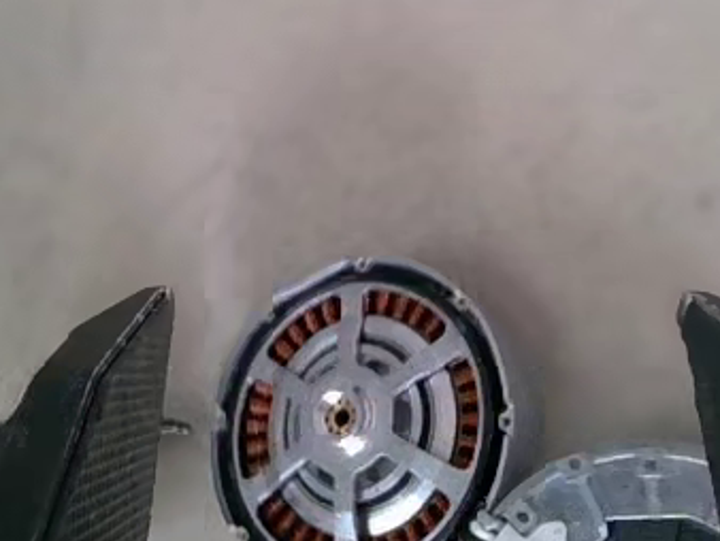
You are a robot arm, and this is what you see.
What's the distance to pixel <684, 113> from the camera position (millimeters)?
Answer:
244mm
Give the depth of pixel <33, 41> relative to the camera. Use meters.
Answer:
0.413m
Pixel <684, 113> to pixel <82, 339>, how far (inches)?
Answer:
8.0in
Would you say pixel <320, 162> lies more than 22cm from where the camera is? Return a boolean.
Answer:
true
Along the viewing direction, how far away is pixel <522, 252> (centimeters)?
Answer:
25.3cm
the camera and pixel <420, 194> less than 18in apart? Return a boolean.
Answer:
true
